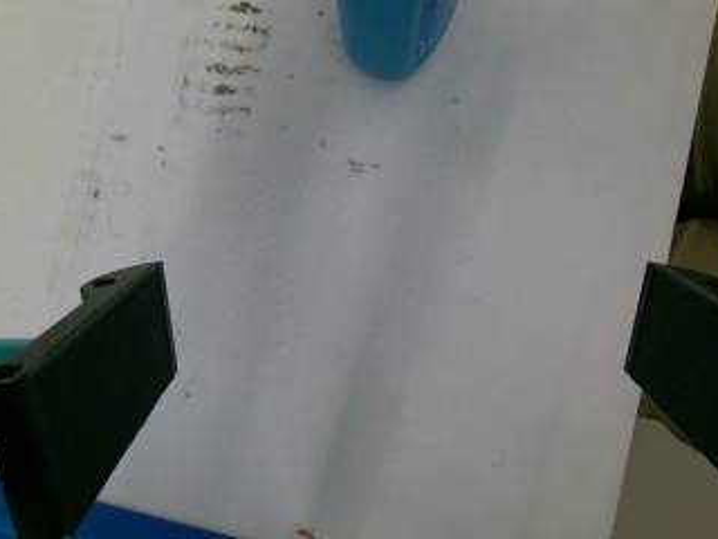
<question>Depth to point x=7, y=196, please.</question>
<answer>25.6 cm.</answer>
<question>Give me the depth of point x=297, y=156.</question>
<answer>25.3 cm.</answer>
<question>Work out how far point x=268, y=331 is from the camera's viewpoint.</question>
<answer>24.9 cm.</answer>
<question>is the camera less than 20 cm away from point x=470, y=194</question>
<answer>Nope.</answer>
<question>Length of the straight line joining point x=104, y=102 and point x=297, y=156?</question>
<answer>10.8 cm.</answer>
<question>What distance is there between point x=268, y=331 and point x=7, y=196?</question>
<answer>15.7 cm.</answer>
<question>Could you check if point x=461, y=117 is closer to the camera than 49 cm?</question>
<answer>Yep.</answer>
